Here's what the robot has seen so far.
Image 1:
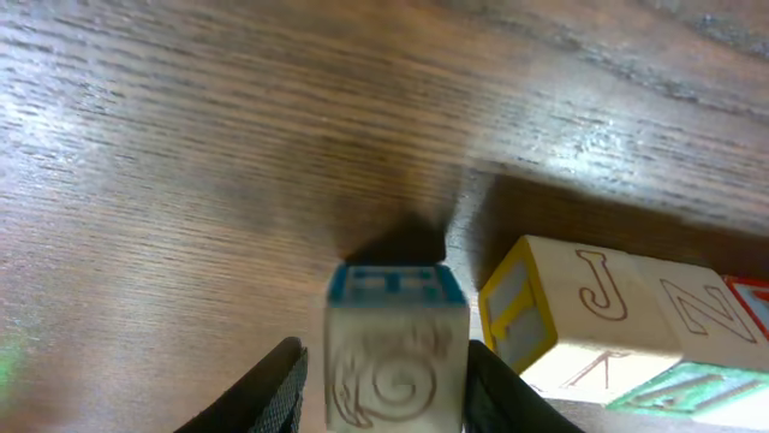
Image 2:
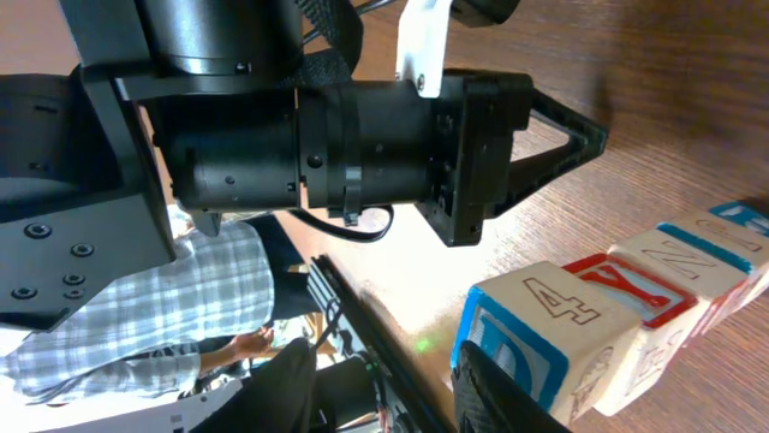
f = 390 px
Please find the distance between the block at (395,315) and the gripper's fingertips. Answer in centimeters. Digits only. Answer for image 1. 2.3
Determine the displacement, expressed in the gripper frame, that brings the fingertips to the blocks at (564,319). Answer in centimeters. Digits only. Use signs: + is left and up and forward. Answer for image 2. (-4.4, 1.0, 0.2)
